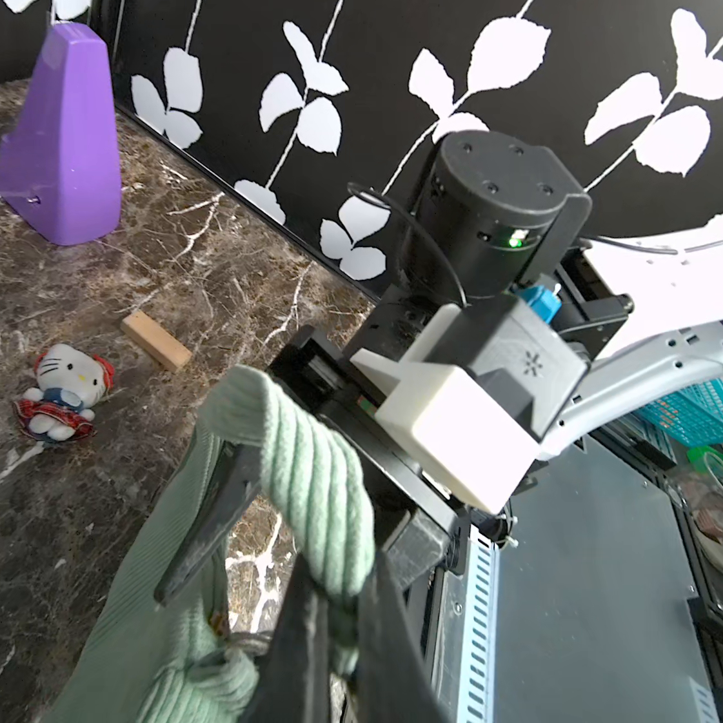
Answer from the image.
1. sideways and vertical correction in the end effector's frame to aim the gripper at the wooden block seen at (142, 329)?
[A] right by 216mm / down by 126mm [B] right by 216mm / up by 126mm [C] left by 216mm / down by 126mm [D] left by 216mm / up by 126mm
[C] left by 216mm / down by 126mm
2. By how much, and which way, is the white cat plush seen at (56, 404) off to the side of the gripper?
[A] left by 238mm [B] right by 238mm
[A] left by 238mm
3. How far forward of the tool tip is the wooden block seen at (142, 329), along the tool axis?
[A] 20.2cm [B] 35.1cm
[B] 35.1cm
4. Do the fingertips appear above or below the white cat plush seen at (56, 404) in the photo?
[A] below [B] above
[A] below
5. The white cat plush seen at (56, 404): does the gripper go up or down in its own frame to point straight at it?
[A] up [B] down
[B] down
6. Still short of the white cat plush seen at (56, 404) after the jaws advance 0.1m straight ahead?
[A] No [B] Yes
[B] Yes
